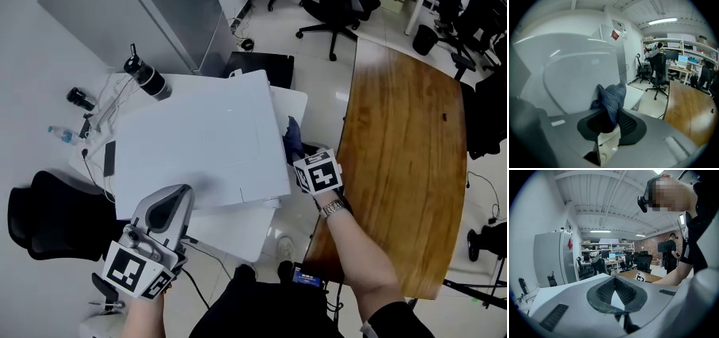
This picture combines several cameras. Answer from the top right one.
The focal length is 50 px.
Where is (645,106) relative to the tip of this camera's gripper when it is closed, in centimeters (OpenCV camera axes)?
(69.1, 45.3, 81.9)

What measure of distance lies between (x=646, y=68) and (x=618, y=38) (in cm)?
140.6

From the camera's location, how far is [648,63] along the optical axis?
5.859ft

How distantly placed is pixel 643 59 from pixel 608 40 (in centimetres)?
237.2

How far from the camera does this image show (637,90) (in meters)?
0.298

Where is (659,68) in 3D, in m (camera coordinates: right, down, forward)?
(0.957, -0.304, 0.809)

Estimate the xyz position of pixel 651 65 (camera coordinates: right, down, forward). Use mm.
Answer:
(945, -451, 1051)

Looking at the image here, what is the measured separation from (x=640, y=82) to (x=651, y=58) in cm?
108.2

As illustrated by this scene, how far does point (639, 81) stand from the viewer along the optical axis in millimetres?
1920

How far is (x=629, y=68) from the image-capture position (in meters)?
1.589

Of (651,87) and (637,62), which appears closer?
(651,87)

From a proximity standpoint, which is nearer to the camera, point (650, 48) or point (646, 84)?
point (650, 48)

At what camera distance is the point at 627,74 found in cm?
156.6

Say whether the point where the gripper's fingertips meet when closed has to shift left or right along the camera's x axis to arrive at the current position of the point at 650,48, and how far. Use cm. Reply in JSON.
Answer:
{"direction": "right", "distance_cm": 70.1}

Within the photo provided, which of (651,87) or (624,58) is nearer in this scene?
(624,58)

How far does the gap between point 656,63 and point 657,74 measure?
0.236 m

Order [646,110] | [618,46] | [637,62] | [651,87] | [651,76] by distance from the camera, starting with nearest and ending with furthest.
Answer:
[618,46] < [646,110] < [651,76] < [651,87] < [637,62]

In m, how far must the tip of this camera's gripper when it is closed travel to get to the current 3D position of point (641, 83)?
1.974

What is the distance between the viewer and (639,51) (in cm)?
204.5

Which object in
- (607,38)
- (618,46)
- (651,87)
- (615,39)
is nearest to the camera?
(607,38)

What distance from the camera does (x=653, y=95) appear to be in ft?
3.732

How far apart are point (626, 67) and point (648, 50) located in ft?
2.614

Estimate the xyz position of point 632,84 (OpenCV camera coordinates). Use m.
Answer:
(0.711, 0.039, 1.813)

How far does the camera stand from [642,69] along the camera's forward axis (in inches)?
65.27

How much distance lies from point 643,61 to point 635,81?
1.226 metres

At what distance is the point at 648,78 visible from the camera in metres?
1.890

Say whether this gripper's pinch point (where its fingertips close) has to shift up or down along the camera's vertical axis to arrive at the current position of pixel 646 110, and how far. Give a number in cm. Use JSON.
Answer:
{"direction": "down", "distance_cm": 50.6}
